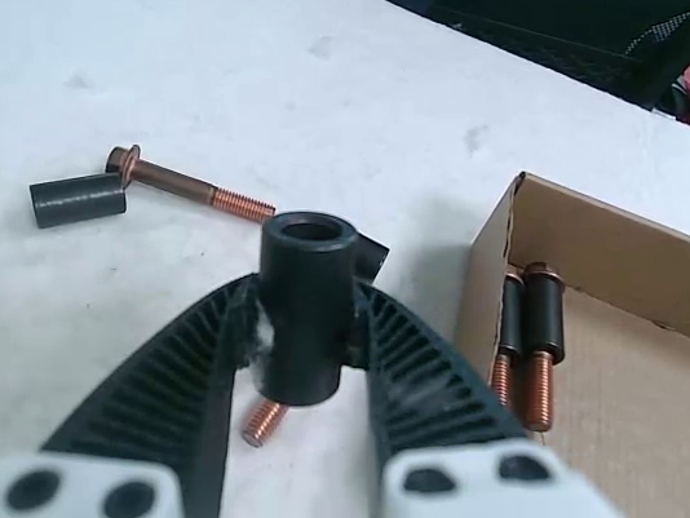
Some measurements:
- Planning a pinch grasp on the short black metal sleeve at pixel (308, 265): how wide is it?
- about 19 mm
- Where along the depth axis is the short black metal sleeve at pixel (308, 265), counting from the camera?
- about 117 mm
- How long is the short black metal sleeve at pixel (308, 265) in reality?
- about 43 mm
